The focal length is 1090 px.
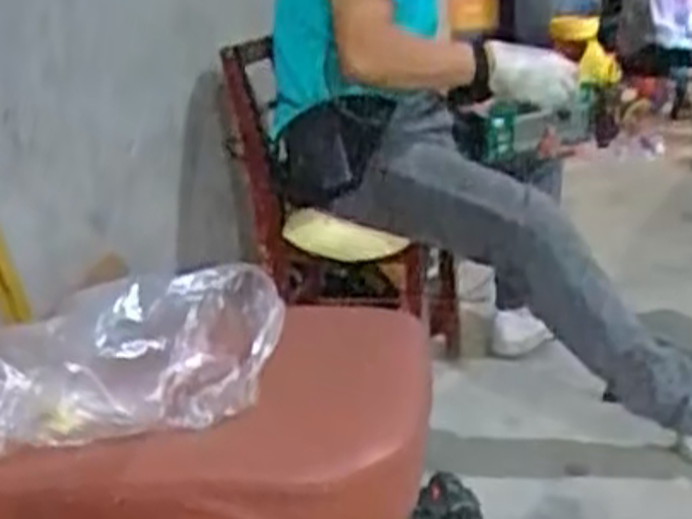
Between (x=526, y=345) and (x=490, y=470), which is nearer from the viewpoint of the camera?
(x=490, y=470)

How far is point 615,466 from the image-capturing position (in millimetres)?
1748

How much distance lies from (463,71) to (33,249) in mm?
647

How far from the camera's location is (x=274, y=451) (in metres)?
0.801

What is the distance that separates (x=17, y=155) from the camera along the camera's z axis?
1.329 m

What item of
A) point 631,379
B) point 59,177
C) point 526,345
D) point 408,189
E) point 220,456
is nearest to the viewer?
point 220,456

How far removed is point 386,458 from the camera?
77.6 centimetres

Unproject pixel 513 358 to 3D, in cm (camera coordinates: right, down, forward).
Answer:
(32.7, 19.6, 216.5)

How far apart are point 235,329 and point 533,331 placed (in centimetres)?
134.4

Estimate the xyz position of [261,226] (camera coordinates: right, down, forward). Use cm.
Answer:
(-14.3, -5.5, 184.5)

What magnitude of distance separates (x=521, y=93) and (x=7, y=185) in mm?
813

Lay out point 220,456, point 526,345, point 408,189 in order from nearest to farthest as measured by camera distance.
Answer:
point 220,456, point 408,189, point 526,345

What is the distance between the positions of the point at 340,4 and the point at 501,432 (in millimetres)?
857

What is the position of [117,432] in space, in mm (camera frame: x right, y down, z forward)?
(-178, 135, 841)

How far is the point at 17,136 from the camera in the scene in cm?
132.8

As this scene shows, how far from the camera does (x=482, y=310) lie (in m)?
2.398

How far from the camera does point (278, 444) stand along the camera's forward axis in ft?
2.665

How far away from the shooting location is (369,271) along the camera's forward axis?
209.2cm

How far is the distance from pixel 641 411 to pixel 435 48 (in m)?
0.737

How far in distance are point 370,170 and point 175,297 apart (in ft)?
2.806

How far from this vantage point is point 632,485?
1.680 metres

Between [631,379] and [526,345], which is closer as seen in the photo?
[631,379]

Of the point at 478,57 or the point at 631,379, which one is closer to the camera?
the point at 478,57
